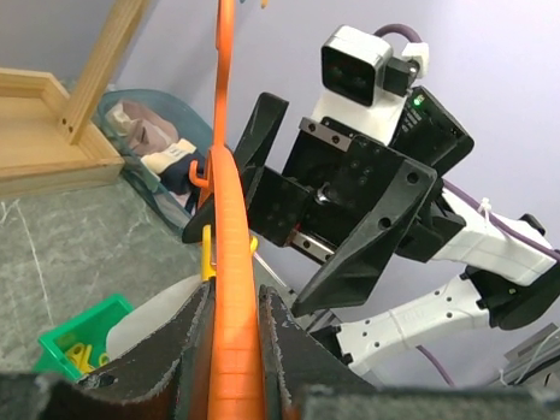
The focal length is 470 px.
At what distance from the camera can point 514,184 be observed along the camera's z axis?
0.796 meters

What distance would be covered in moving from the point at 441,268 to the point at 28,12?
2.790 feet

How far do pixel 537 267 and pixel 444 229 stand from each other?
0.646 feet

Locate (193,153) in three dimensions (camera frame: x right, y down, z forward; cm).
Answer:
(-17.2, -11.1, 93.4)

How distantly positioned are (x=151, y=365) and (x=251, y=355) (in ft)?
0.106

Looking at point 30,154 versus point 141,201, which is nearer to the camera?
point 30,154

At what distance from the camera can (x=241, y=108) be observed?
982 millimetres

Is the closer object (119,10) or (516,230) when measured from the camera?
(516,230)

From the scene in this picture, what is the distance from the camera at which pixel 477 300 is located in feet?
1.984

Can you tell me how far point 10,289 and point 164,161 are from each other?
36.0cm

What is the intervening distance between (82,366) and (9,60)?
60.7 cm

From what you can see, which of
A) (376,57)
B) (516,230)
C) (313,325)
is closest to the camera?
(376,57)

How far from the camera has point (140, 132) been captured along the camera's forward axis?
84.9 centimetres

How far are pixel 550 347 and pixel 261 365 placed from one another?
84.1 cm

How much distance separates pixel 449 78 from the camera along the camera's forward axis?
2.660ft

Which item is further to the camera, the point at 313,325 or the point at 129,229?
the point at 313,325

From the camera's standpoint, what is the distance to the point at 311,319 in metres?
0.906

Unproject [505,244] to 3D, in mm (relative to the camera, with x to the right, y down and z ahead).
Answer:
(239, 38, 508)

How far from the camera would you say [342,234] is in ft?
1.150

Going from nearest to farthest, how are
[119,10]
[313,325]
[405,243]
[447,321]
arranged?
[405,243] < [447,321] < [119,10] < [313,325]

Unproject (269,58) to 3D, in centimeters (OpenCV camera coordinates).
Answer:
(-2.2, -29.4, 93.6)

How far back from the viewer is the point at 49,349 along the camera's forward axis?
1.488 feet

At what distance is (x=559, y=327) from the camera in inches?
30.98
